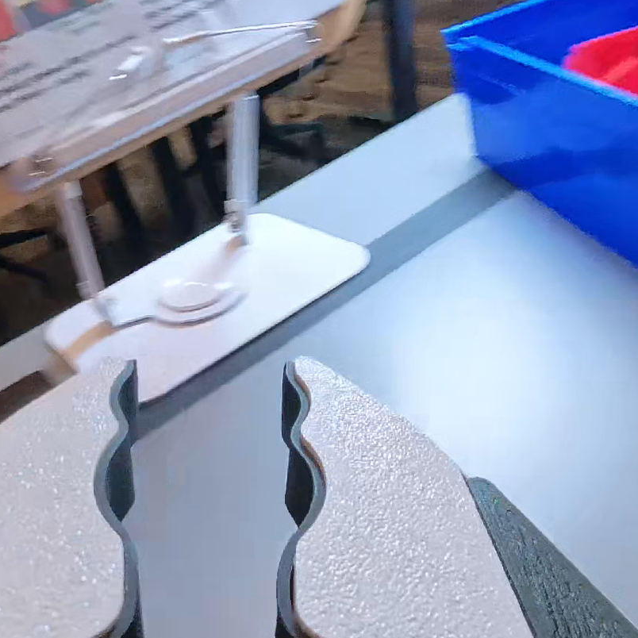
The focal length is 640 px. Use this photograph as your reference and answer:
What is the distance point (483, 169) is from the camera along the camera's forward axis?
59.3 cm

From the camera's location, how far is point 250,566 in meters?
0.29

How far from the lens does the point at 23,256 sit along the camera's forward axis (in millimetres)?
2416

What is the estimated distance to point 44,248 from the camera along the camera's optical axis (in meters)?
2.46

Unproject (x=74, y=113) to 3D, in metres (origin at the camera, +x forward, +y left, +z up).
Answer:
(0.352, 0.139, 0.109)

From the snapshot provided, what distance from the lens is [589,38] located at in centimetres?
60.8

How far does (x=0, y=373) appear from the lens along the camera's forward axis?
0.47m

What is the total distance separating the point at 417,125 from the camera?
2.303ft

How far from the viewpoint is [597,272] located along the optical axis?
44.6cm

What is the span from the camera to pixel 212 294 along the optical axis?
0.48 metres
